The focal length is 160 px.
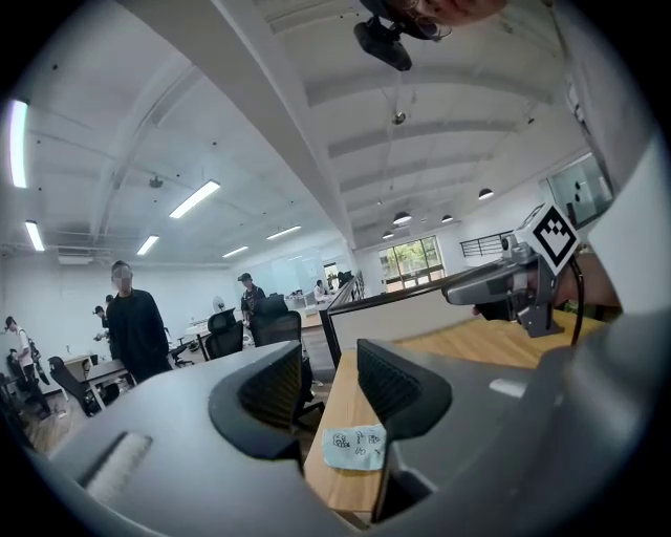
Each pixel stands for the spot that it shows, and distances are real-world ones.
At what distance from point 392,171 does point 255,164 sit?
12.488ft

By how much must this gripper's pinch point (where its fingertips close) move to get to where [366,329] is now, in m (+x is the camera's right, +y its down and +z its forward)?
(0.204, 0.326, 0.800)

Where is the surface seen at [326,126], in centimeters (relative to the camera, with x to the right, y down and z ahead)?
(-9.1, -265.9, 238.7)

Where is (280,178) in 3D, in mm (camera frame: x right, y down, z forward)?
(-1249, -2179, 3481)

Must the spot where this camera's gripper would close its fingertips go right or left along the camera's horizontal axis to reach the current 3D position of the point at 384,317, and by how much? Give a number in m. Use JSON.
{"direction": "right", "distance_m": 0.305}

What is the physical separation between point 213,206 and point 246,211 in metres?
1.058

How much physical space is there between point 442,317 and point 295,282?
549.2cm

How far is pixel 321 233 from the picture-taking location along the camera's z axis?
234.84 inches

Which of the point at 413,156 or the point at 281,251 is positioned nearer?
the point at 413,156

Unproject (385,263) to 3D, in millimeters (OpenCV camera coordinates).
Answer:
(2261, -159, 6441)

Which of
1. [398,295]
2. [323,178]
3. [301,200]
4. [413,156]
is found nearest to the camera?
[398,295]

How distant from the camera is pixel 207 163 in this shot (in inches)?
84.57

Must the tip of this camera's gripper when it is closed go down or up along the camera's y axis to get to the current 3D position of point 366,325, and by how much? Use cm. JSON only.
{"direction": "down", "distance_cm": 29.8}

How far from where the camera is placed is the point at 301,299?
17.211 feet

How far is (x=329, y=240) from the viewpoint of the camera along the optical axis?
5.881 meters

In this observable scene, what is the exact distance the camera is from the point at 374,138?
2.880 meters

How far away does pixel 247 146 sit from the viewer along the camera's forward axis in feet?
7.283

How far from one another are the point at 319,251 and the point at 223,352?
5.001 meters

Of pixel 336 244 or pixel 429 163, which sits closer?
pixel 429 163

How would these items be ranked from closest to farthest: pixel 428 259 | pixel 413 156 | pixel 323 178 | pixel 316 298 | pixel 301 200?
pixel 323 178 → pixel 413 156 → pixel 301 200 → pixel 316 298 → pixel 428 259

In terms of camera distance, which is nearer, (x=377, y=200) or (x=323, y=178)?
(x=323, y=178)

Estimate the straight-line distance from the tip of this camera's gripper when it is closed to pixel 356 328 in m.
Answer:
0.886

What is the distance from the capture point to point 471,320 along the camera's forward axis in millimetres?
746

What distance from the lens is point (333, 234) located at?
5906mm

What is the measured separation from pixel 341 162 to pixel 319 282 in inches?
150.16

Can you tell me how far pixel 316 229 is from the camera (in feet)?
19.635

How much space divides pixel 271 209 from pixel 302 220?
153.8 cm
